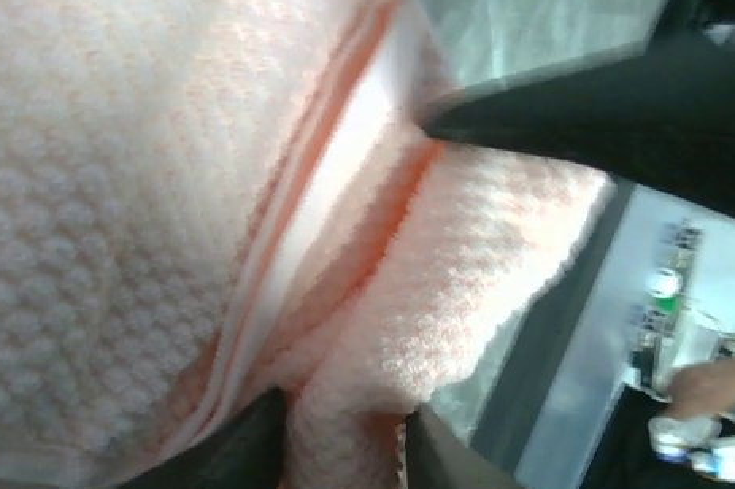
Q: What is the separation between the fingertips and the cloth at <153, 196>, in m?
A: That's about 0.066 m.
